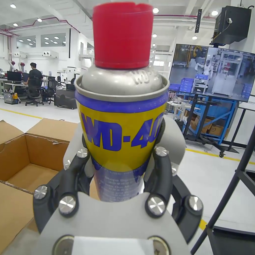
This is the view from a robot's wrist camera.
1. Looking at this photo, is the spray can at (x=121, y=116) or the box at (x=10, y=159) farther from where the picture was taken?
box
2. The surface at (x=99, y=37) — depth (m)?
0.06
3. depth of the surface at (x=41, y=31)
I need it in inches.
185
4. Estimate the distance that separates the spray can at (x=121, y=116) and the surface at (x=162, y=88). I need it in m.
0.03
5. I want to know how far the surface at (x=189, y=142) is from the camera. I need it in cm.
273
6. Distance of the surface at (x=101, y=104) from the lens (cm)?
6
